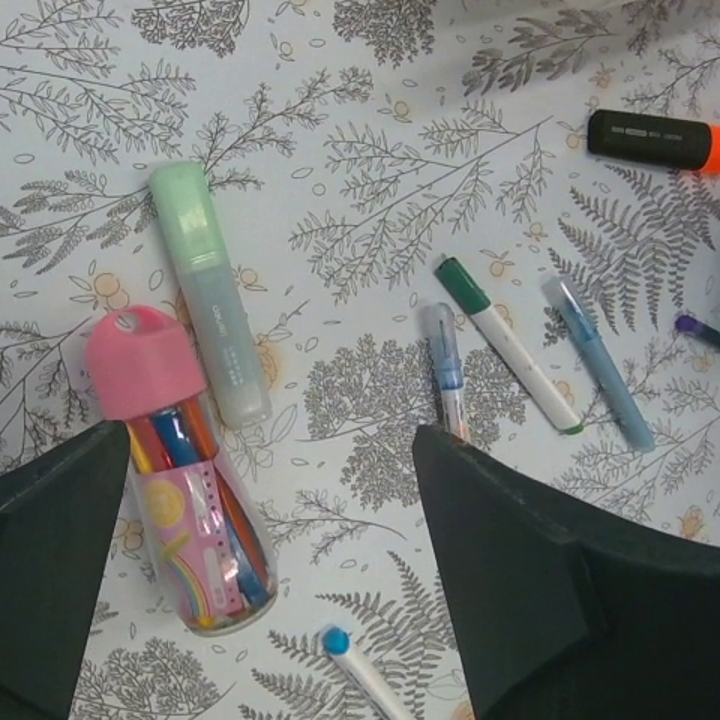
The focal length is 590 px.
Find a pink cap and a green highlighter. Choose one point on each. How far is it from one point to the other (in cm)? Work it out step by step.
Pink cap: pixel (141, 359), depth ≈ 22.3 cm
Green highlighter: pixel (182, 194), depth ≈ 24.6 cm
Difference across the image ≈ 7.0 cm
Depth difference = 24.6 − 22.3 = 2.3 cm
Straight-line distance = √(difference across the image² + depth difference²) = √(7.0² + 2.3²) = 7.4 cm
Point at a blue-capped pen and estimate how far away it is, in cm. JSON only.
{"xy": [561, 293], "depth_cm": 31.9}
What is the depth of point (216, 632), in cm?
23.2
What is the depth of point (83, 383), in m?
0.255
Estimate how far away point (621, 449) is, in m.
0.344
